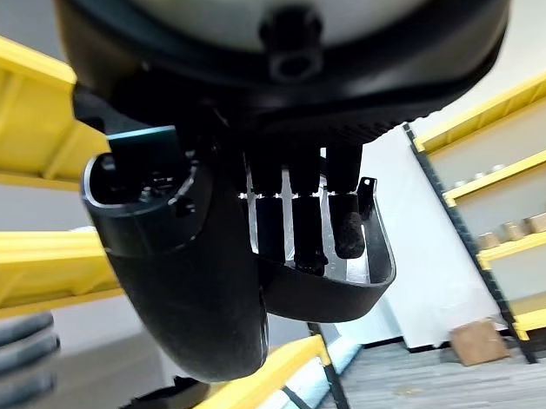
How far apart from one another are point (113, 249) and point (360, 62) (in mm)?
67

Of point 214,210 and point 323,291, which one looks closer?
point 214,210

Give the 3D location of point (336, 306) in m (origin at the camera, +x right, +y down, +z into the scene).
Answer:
(0.025, 0.039, 0.100)

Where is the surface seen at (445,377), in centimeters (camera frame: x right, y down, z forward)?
(88.6, 89.0, 131.5)

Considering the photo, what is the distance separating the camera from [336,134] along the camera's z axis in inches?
2.75

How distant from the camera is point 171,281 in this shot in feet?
0.219

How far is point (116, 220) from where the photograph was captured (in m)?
0.057

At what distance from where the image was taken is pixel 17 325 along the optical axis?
0.647 feet

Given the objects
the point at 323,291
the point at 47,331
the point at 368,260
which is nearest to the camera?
the point at 323,291

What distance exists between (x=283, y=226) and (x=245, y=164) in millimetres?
33

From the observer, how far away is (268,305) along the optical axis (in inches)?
3.82

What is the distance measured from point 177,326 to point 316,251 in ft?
0.196

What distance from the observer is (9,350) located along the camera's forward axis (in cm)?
18.8

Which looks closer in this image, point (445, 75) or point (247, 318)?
point (445, 75)

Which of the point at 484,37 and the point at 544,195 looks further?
the point at 544,195

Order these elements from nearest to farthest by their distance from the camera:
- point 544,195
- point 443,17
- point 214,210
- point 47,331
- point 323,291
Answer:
point 443,17 < point 214,210 < point 323,291 < point 47,331 < point 544,195

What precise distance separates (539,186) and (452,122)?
0.601 metres

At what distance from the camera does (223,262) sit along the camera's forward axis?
69mm

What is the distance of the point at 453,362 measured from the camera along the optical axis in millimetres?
1432

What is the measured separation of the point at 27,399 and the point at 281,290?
0.237 meters

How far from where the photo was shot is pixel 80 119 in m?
0.062

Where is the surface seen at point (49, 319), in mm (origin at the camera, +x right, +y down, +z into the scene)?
(-191, 99, 218)

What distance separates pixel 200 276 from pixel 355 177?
3.07 inches
